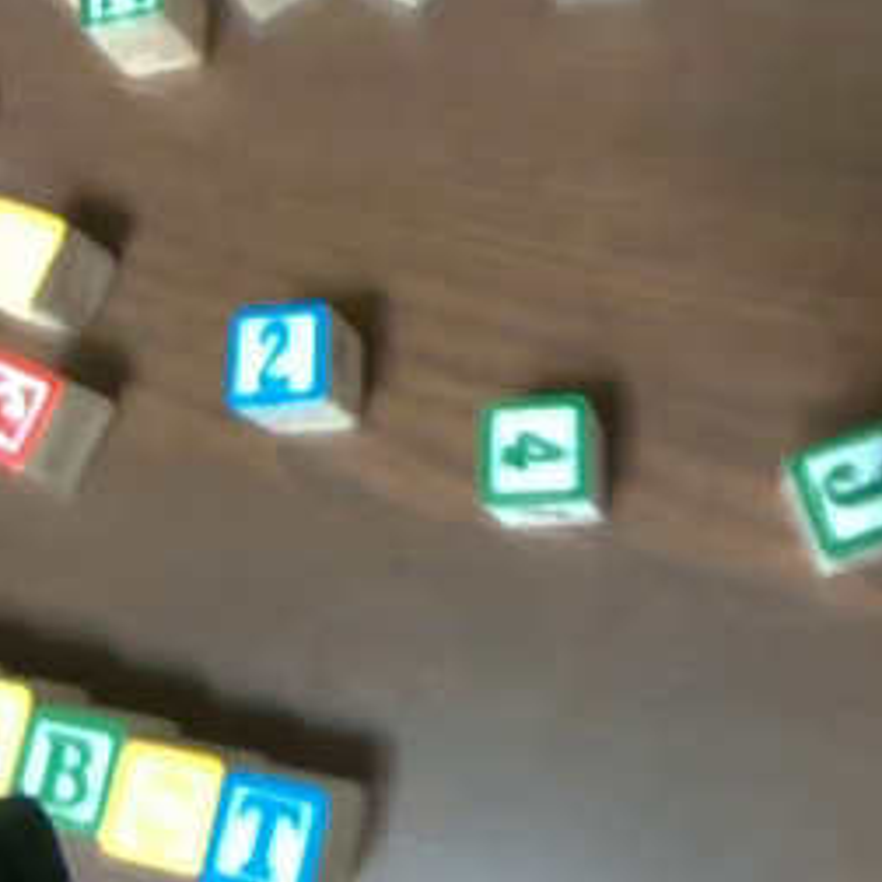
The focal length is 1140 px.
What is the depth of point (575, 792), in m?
0.315
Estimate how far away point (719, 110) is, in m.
0.359
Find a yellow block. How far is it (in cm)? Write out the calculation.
Position in the image: (166, 796)
Opposite edges: (148, 864), (174, 748)
Size in pixels = sqrt((174 - 148)^2 + (864 - 748)^2) = 119 px
Actual size ≈ 3.0 cm
Distance = focal length * actual size / size in pixels = 1140 * 3.0 / 119 = 28.7 cm
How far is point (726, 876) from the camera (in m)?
0.304
